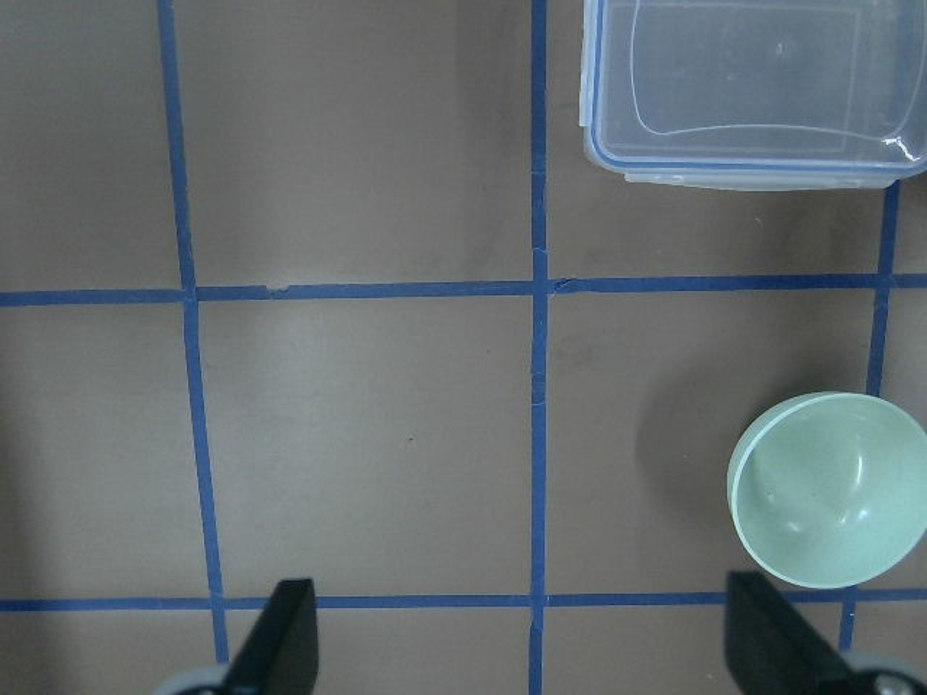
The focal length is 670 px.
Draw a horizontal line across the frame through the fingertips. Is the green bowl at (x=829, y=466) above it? Yes.
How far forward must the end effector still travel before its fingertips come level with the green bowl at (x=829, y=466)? That'd be 0.320 m.
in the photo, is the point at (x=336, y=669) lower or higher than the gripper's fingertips The point at (x=336, y=669) is lower in the photo.
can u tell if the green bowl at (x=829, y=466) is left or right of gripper Right, judging by the image.
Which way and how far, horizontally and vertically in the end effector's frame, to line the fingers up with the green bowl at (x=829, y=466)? You'd move 0.249 m right and 0.059 m down.
